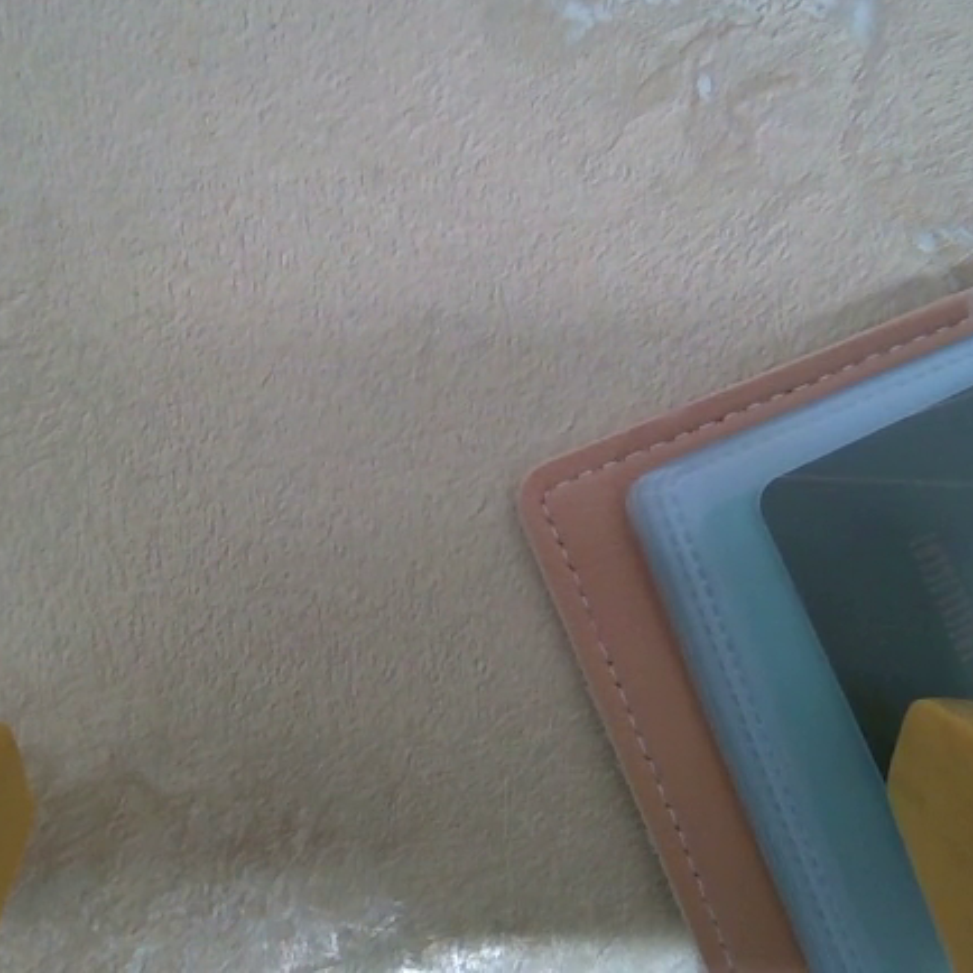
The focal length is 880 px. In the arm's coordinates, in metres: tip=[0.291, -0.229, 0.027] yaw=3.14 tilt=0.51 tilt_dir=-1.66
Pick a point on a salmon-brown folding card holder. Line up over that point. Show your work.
Salmon-brown folding card holder: pixel (597, 615)
Going straight down, the gripper lands at: (444, 719)
Gap right in the picture ≈ 0.018 m
Gap up in the picture ≈ 0.013 m
Picture right, in the arm's axes = (cos(yaw), sin(yaw)) = (cos(3.14), sin(3.14)) = (-1.000, 0.002)
Picture up, in the arm's axes = (-sin(yaw), cos(yaw)) = (-0.002, -1.000)
Move = gap right × picture right + gap up × picture up = 0.018 × (-1.000, 0.002) + 0.013 × (-0.002, -1.000) = (-0.018, -0.013) m
New position = tip + move = (0.291, -0.229) + (-0.018, -0.013) = (0.273, -0.242) m
Length of the move = √((-0.018)² + (-0.013)²) = 0.022 m
Already lined up (within 0.02 m)? 0.022 ≥ 0.02, so no
